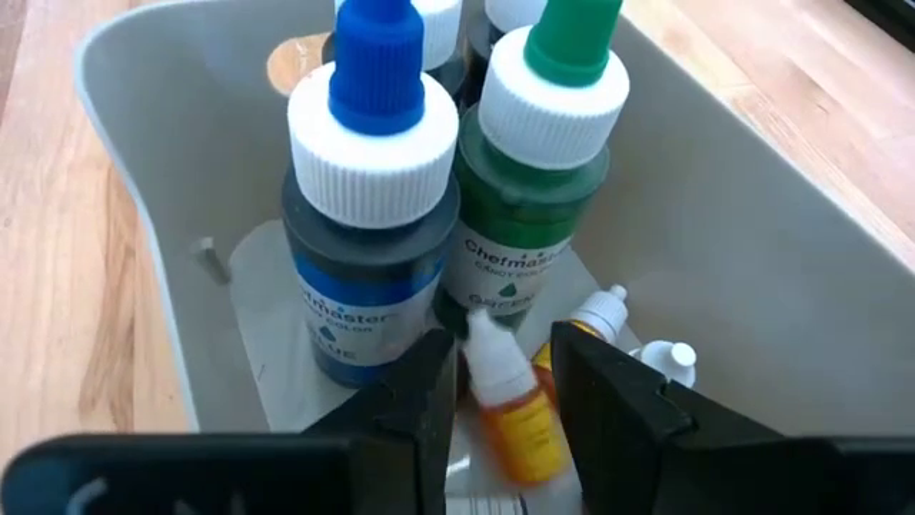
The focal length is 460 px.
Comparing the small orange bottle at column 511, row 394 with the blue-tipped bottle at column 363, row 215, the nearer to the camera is the blue-tipped bottle.
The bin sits 11 cm from the camera.
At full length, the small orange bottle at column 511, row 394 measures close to 5 cm.
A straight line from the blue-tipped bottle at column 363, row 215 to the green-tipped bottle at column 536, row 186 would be 4 cm long.
